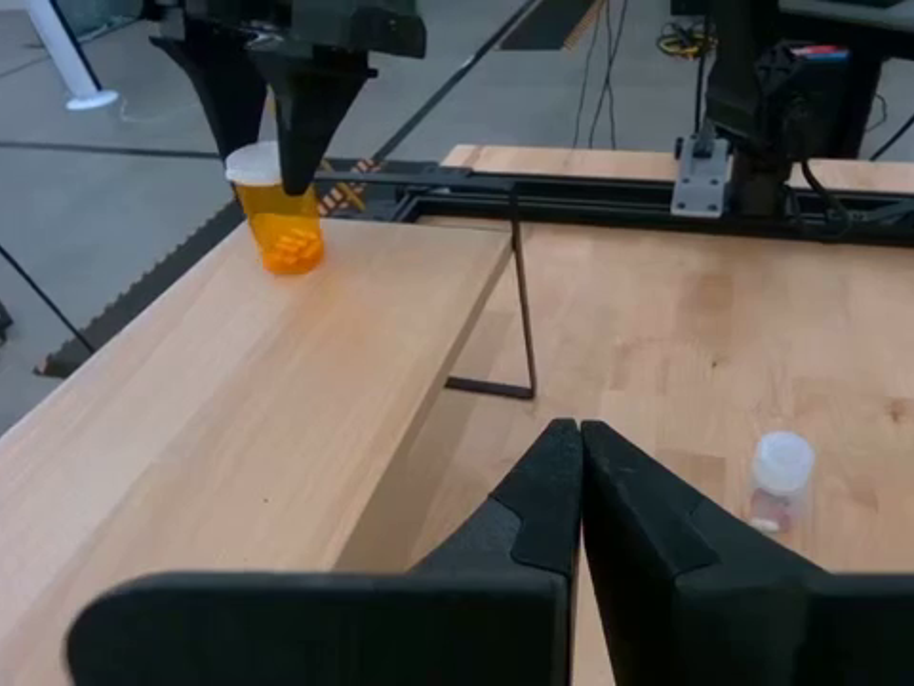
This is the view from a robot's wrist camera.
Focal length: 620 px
How far is the orange medicine bottle near (282, 214) from where the fingertips are (cm)? -> 29.4
